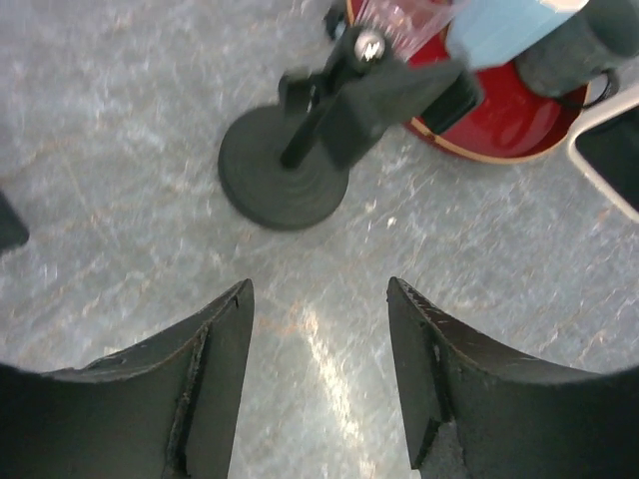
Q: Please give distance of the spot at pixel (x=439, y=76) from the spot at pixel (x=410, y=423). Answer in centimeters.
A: around 14 cm
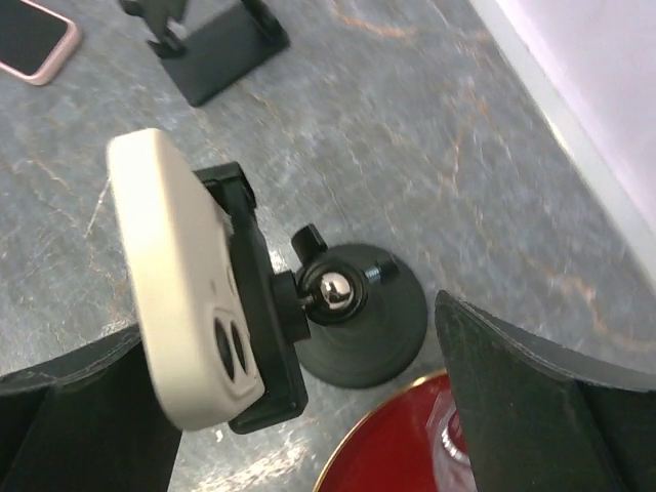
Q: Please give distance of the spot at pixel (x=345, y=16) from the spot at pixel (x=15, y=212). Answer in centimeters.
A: around 36 cm
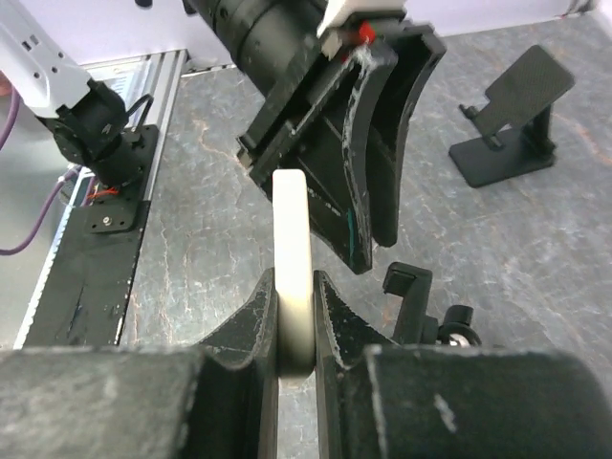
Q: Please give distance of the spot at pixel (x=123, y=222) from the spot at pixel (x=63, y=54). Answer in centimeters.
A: around 21 cm
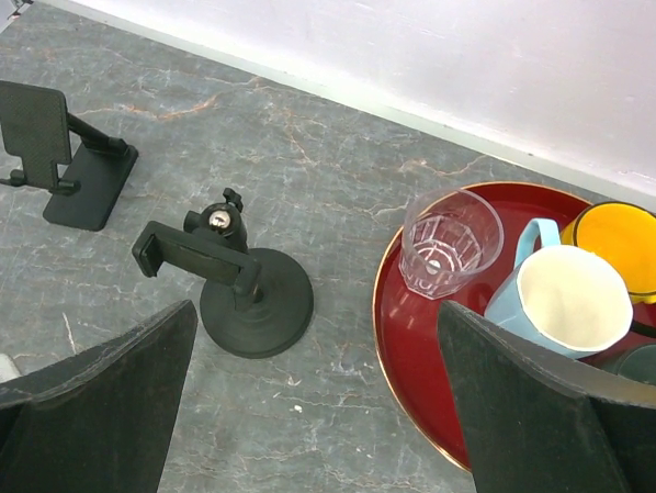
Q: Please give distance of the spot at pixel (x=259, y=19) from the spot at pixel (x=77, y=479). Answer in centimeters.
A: around 56 cm
